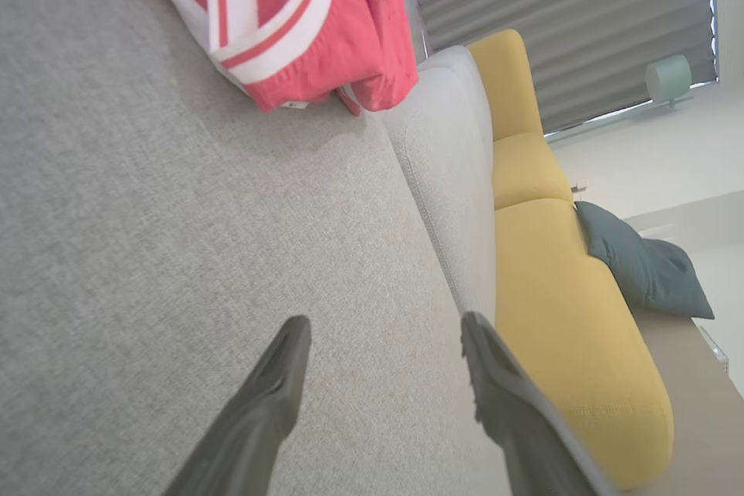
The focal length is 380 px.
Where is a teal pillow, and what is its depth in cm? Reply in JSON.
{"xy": [638, 264], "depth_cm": 119.2}
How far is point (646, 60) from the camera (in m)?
2.954
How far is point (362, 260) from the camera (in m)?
0.252
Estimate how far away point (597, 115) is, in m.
3.243
